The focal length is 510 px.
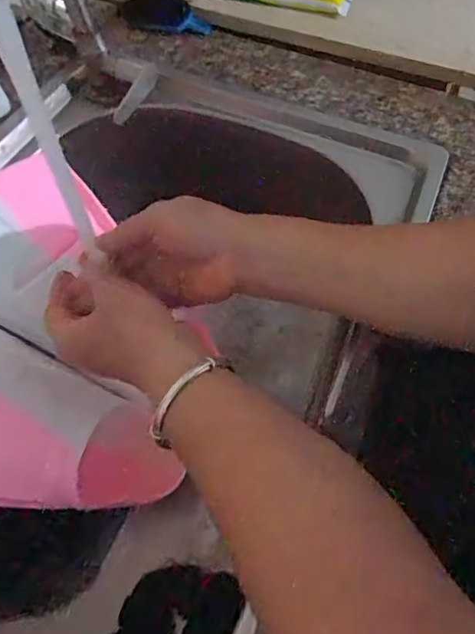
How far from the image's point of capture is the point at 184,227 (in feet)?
1.144

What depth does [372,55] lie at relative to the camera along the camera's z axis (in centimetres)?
46.2

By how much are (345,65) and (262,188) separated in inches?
6.21

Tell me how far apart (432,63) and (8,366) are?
1.489 feet

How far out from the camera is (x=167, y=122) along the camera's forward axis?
0.489 m

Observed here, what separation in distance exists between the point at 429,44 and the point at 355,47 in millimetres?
76

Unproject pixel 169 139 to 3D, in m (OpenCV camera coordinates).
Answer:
(-0.062, -0.177, 0.493)

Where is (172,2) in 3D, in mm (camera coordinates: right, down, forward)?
(-68, -338, 511)

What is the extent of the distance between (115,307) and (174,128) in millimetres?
207

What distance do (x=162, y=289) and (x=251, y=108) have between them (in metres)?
0.212

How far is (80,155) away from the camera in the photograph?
1.645ft

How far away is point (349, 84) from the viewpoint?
463 millimetres

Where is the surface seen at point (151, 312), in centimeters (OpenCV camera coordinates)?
(-5.2, -1.0, 36.9)

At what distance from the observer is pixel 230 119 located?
0.473 metres

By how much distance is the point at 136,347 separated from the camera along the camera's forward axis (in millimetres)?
372

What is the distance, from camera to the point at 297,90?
46.7 centimetres

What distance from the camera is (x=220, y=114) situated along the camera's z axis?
1.560ft

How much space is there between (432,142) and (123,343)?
305 millimetres
